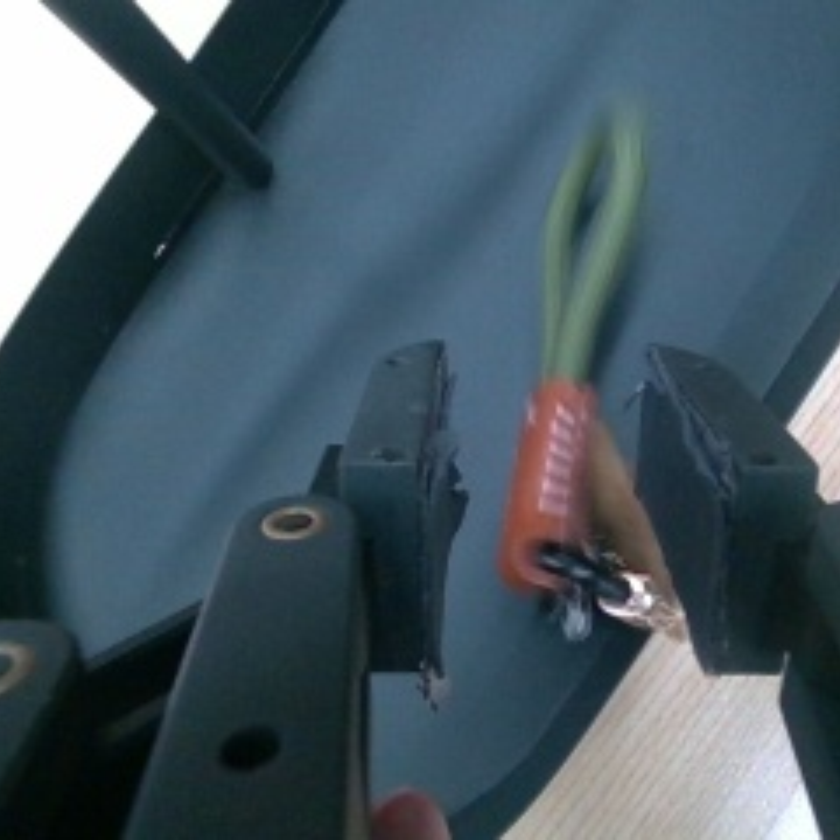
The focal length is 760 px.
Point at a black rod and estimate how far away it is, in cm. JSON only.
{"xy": [166, 89], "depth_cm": 15.1}
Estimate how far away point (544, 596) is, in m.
0.18
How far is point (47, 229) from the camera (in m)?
0.20
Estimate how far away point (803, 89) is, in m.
0.19
